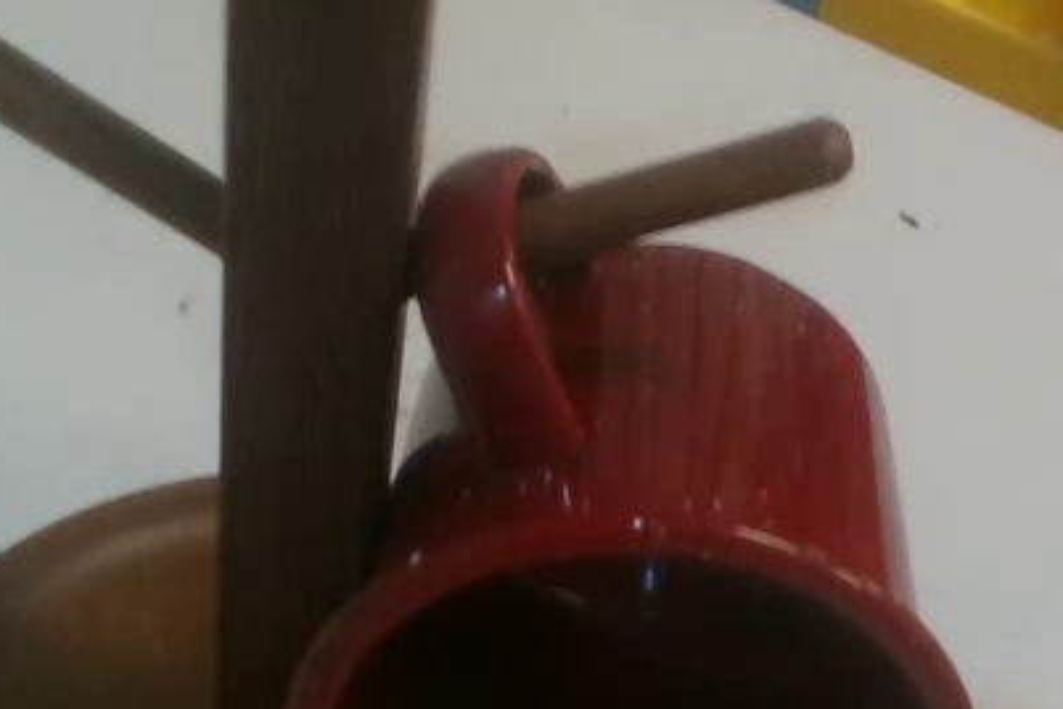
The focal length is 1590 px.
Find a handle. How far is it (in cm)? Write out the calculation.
Position in the image: (482, 318)
Edge pixels: (478, 156), (511, 467)
Size in pixels = √((511 - 478)² + (467 - 156)²) = 313 px
True size ≈ 4.6 cm
Depth = focal length · true size / size in pixels = 1590 · 4.6 / 313 = 23.4 cm
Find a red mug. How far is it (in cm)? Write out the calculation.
Position in the image: (646, 535)
Edge pixels: (388, 527), (956, 678)
Size in pixels = √((956 - 388)² + (678 - 527)²) = 588 px
True size ≈ 8.2 cm
Depth = focal length · true size / size in pixels = 1590 · 8.2 / 588 = 22.2 cm
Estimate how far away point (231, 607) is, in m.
0.257
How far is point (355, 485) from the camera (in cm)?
24.0
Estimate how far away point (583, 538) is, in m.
0.206
